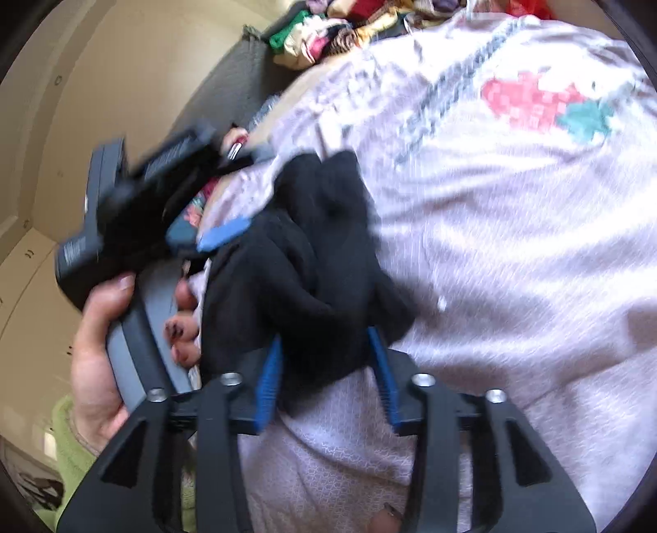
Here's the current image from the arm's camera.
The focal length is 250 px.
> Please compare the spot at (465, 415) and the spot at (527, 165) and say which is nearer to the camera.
the spot at (465, 415)
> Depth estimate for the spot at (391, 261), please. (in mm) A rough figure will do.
148 mm
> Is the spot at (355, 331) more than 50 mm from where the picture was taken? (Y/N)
Y
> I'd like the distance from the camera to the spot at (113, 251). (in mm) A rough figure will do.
100 mm
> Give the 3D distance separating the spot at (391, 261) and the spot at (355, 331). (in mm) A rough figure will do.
52 mm
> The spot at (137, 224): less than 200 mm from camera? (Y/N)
Y
